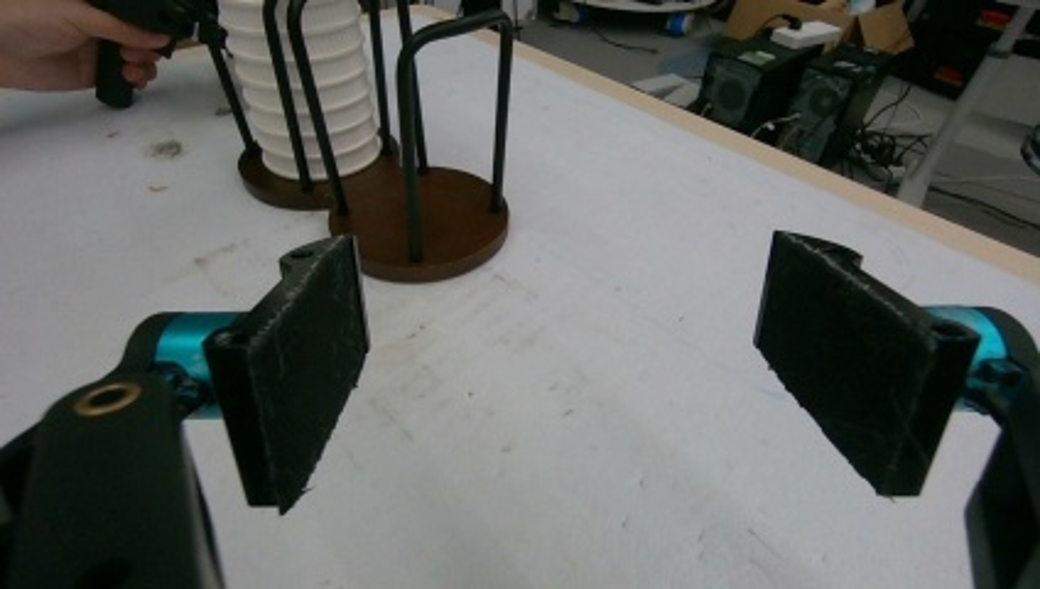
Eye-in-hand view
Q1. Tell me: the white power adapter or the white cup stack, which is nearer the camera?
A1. The white cup stack.

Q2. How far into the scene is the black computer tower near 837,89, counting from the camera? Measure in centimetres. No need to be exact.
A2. 147 cm.

